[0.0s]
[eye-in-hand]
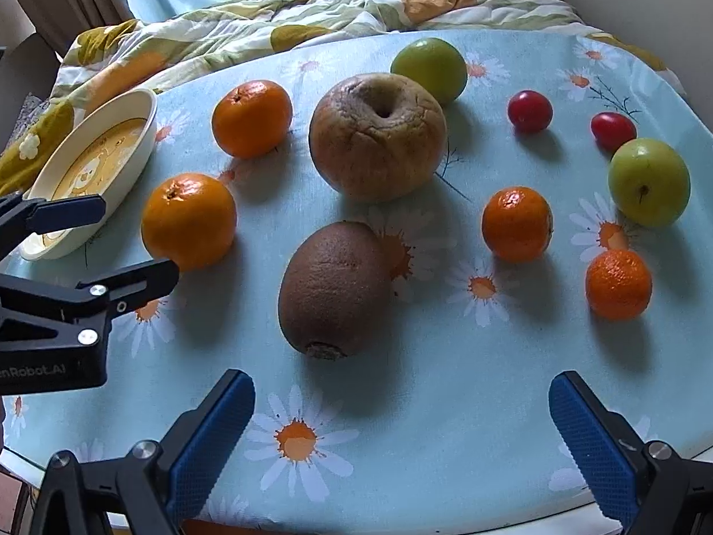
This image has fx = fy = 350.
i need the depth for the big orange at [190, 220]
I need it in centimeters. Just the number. 15.4
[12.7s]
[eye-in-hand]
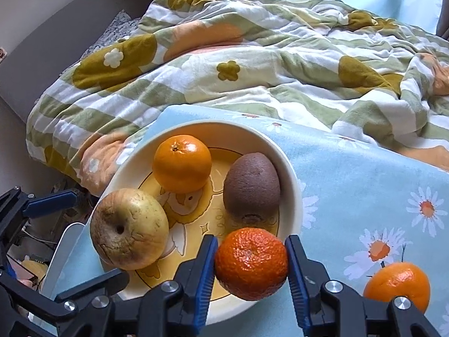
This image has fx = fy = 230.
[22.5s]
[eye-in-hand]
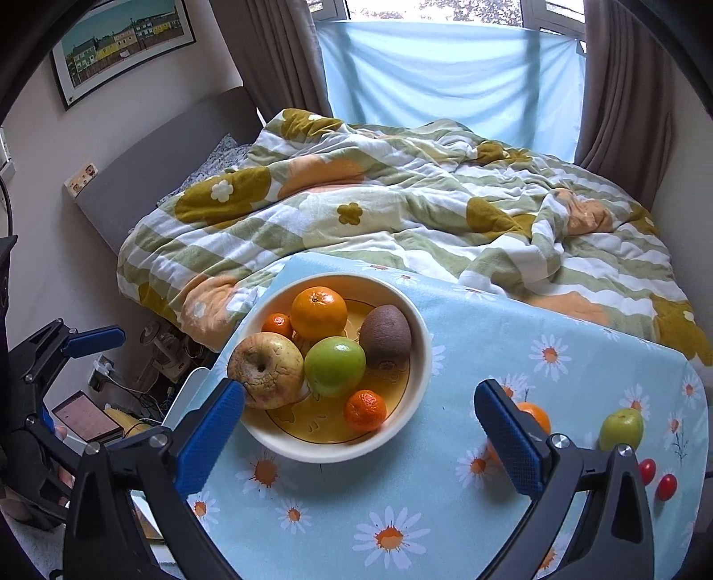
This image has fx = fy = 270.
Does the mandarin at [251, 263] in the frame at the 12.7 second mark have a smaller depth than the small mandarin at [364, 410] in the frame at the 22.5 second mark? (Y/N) Y
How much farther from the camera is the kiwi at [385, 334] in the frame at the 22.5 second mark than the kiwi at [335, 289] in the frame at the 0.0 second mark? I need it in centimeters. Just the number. 10.4
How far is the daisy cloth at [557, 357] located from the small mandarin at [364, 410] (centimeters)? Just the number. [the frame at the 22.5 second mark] 21.6
